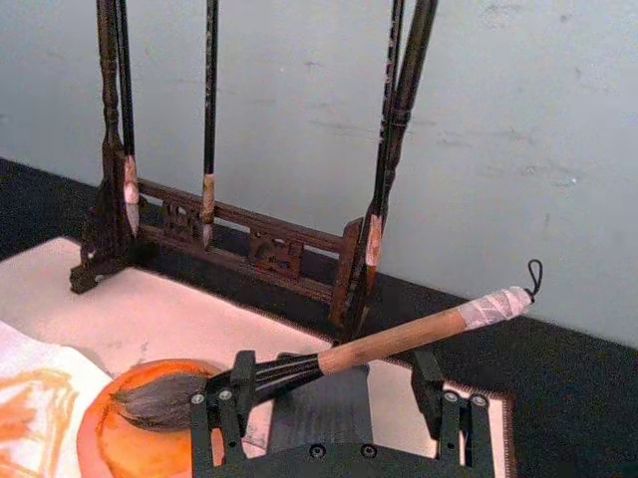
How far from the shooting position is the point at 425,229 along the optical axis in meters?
0.446

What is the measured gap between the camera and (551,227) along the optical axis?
395 millimetres

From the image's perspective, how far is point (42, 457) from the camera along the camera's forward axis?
0.763ft

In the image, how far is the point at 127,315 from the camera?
0.356m

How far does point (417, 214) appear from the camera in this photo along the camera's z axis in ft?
1.452

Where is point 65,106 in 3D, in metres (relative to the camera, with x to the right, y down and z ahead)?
(-0.378, -0.201, 0.585)

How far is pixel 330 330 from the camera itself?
371mm

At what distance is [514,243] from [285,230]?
254mm

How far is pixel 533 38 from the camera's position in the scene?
13.47 inches

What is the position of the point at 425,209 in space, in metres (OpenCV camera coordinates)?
(0.121, -0.033, 0.437)

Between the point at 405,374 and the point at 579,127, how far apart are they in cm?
27.3

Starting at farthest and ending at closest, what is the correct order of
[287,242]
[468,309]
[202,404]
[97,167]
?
[97,167] → [287,242] → [468,309] → [202,404]

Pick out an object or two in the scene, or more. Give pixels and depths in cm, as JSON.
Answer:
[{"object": "brush", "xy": [389, 340], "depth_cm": 21.2}, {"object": "inkstone", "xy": [130, 444], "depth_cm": 22.8}]

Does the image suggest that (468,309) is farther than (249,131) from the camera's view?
No

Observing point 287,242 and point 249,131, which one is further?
point 249,131

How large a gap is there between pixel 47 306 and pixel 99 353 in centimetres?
8.9

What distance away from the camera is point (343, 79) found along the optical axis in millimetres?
417

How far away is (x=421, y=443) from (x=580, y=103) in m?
0.320
